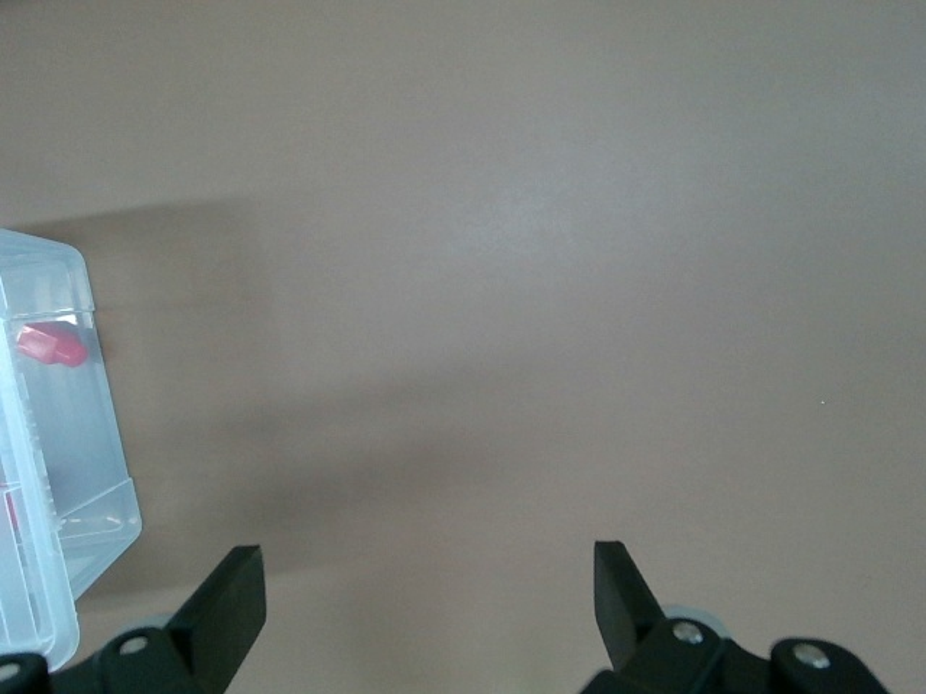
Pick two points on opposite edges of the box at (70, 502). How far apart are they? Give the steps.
True span ≈ 39.5 cm
Edge pixels: (70, 247), (70, 657)
Span in pixels = 657 − 247 = 410 px
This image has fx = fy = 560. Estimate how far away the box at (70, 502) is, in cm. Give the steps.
Depth = focal length × true span ÷ span in pixels = 560 × 39.5 ÷ 410 = 54.0 cm
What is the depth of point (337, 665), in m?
0.65
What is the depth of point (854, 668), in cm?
9.1
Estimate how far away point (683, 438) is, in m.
0.62
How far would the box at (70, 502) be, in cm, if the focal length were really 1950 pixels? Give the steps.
Depth = focal length × true span ÷ span in pixels = 1950 × 39.5 ÷ 410 = 187.9 cm
